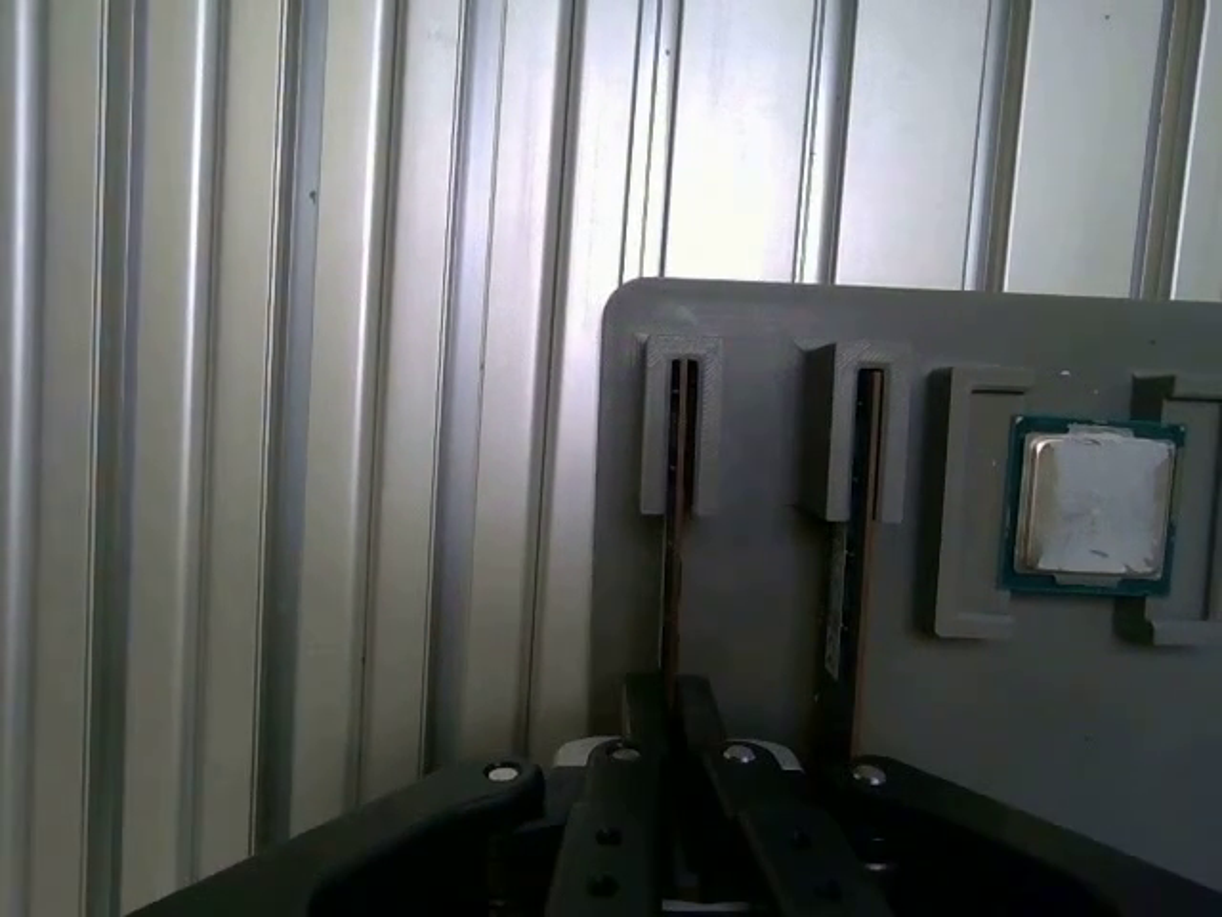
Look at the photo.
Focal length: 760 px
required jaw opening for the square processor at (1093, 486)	0.035 m.
